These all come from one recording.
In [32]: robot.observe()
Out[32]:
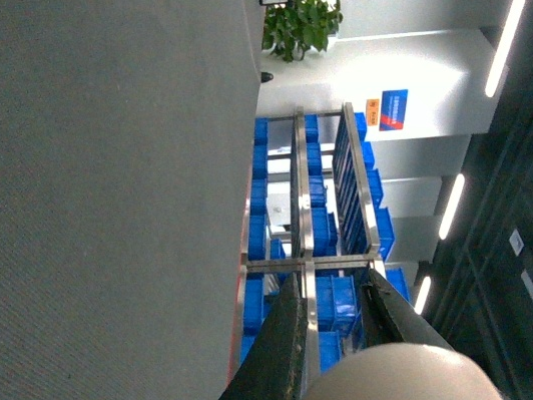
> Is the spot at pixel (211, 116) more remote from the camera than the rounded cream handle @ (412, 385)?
yes
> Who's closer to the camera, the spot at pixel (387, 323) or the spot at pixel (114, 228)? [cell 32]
the spot at pixel (387, 323)
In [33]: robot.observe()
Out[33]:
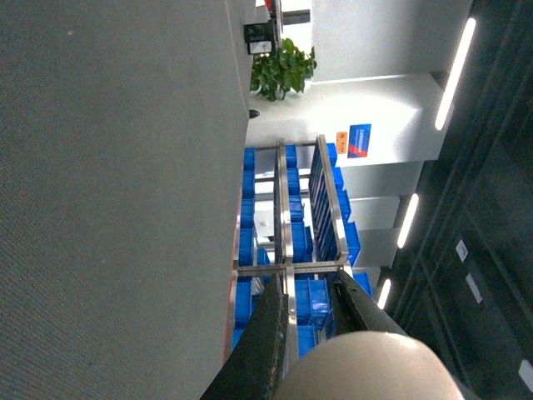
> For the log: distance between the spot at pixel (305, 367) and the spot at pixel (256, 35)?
~143 centimetres
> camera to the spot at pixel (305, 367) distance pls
~7 centimetres
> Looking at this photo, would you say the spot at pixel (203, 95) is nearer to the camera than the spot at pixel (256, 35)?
yes
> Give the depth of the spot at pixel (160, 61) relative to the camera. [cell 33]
~44 centimetres
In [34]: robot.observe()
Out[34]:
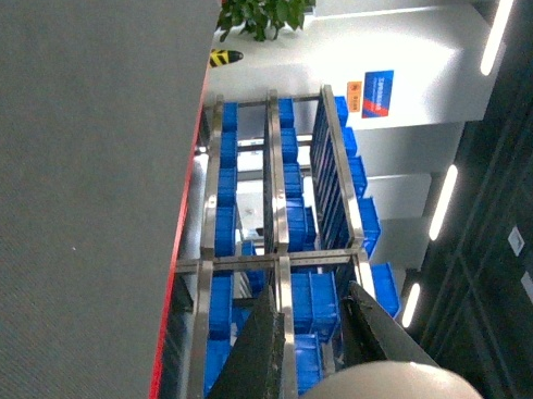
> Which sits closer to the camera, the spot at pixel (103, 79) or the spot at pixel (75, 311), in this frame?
the spot at pixel (75, 311)
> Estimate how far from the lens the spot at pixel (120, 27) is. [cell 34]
~47 centimetres
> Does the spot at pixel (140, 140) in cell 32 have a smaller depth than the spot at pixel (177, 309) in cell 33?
yes
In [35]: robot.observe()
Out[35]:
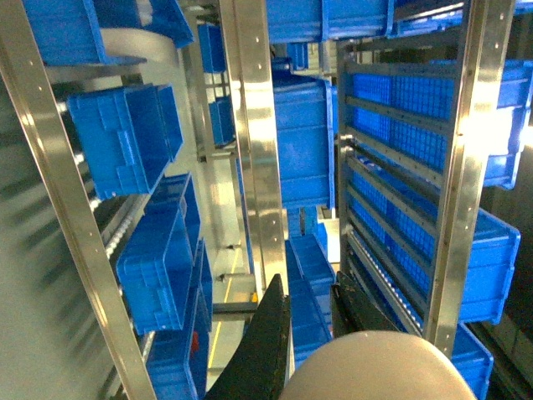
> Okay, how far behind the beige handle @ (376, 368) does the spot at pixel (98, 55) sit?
~74 centimetres
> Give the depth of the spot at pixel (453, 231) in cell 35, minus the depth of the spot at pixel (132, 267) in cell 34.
52 centimetres
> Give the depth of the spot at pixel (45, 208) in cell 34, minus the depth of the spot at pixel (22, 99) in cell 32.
6 centimetres
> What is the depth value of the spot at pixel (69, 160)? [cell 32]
~27 centimetres
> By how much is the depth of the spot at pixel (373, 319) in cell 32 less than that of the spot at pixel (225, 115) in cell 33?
79 centimetres
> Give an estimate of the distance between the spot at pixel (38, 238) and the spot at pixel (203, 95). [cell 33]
~52 centimetres
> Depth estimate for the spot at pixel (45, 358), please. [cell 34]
~28 centimetres
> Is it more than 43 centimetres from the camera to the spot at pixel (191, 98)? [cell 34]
yes
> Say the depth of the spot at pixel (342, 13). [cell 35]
~85 centimetres
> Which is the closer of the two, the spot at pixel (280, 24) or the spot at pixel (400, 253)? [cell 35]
the spot at pixel (280, 24)
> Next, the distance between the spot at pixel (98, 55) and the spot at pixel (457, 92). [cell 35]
~87 centimetres
